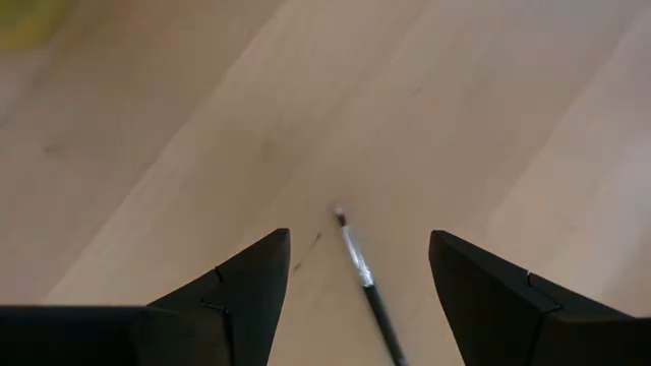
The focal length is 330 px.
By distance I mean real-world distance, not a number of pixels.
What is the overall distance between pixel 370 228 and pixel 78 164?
0.12m

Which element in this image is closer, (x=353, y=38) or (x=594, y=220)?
(x=353, y=38)

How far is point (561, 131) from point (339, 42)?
0.416 ft

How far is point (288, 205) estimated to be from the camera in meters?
0.14

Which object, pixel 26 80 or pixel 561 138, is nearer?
pixel 26 80

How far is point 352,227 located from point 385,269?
27mm

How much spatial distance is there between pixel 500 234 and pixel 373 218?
0.07 meters

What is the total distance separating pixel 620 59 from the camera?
17.5 cm

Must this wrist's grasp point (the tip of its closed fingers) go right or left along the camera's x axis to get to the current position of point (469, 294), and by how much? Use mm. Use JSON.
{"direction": "right", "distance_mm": 25}

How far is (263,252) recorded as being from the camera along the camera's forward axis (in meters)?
0.09

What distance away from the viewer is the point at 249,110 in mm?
136

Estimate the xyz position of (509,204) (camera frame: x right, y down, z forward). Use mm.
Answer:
(94, 10, 170)

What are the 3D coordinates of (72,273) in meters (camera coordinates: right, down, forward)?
(-0.101, 0.035, 0.128)

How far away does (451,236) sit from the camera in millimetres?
100

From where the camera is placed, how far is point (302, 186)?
0.14m

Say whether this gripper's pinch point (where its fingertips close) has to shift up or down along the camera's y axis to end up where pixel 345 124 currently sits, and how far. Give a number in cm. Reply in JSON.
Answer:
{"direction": "up", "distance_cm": 4.6}

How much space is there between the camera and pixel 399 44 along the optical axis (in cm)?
14.7

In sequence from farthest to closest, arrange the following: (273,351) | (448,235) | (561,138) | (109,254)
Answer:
(561,138), (273,351), (109,254), (448,235)

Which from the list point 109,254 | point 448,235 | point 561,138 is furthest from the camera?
point 561,138

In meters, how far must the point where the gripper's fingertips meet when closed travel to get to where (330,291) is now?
0.05

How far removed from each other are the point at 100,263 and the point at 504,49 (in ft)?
0.67

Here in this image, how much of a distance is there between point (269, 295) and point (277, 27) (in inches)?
4.19

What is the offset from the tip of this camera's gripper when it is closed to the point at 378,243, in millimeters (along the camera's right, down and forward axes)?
(14, 8, 46)

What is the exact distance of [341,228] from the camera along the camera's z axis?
151 mm

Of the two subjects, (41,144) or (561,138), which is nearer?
(41,144)

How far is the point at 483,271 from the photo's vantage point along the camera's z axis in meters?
0.07

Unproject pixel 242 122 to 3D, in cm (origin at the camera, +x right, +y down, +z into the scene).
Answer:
(-3.6, -2.6, 13.6)
